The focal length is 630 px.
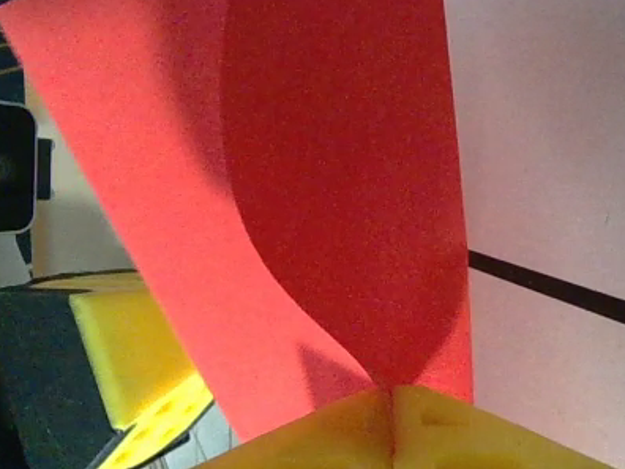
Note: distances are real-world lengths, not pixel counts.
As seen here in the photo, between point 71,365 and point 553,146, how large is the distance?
122 mm

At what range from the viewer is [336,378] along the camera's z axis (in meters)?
0.12

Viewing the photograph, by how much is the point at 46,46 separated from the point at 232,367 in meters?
0.07

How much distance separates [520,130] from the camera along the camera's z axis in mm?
120

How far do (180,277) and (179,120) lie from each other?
0.097 ft

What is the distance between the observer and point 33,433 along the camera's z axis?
6.60 inches

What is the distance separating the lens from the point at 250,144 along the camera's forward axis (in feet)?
0.33

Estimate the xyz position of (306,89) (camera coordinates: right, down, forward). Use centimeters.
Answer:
(-0.1, -2.3, 9.7)

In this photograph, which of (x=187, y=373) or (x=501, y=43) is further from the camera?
(x=187, y=373)

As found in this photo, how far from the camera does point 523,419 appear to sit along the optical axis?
0.13 meters

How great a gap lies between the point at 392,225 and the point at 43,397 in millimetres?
106

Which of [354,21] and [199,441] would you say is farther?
[199,441]

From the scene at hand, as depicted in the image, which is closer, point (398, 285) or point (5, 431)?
point (398, 285)

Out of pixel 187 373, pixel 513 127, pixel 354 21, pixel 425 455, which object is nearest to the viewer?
pixel 425 455

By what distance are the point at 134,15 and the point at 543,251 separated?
0.275 ft

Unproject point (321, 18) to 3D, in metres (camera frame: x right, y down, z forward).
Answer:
(0.001, -0.033, 0.093)

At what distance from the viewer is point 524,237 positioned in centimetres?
12.1

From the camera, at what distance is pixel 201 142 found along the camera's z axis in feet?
0.35

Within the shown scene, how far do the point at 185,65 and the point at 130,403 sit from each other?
0.09m

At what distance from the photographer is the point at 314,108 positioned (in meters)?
0.10

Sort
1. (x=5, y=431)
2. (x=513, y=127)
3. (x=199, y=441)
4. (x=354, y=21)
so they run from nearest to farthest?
(x=354, y=21), (x=513, y=127), (x=5, y=431), (x=199, y=441)

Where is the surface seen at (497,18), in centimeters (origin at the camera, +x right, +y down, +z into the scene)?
(3.8, -4.5, 12.3)

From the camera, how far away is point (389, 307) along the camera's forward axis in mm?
113
